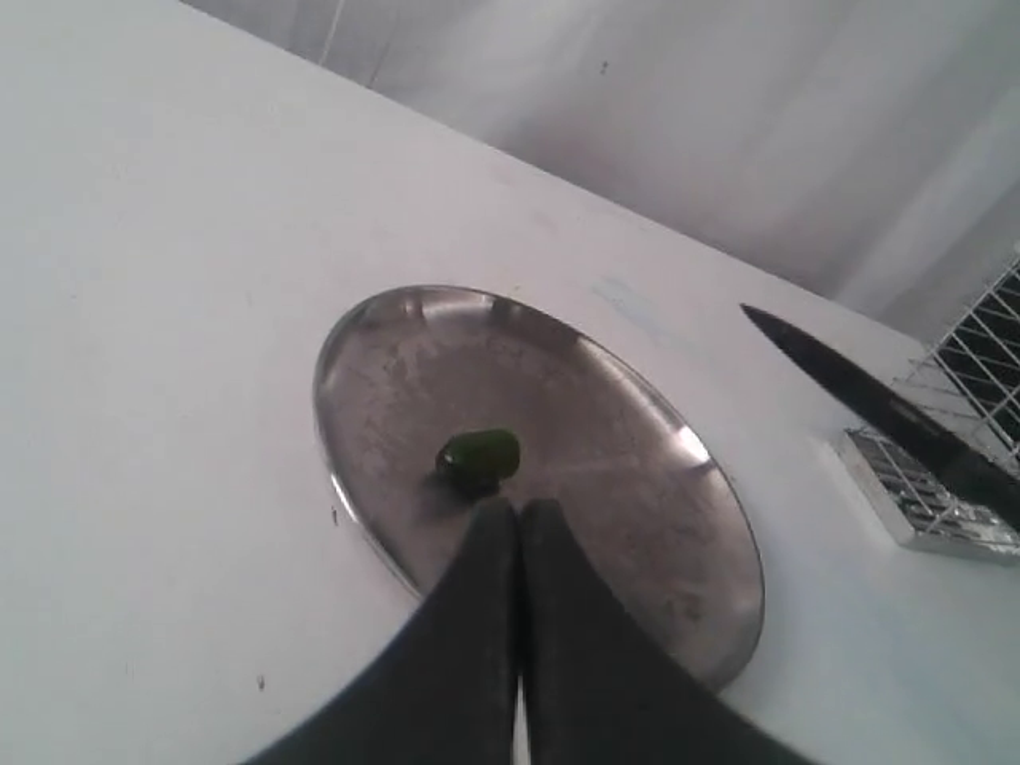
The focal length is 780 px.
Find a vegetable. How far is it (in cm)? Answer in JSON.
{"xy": [480, 456], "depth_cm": 35.5}
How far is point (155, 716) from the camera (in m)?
0.221
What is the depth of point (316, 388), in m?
0.344
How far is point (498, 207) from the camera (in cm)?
63.9
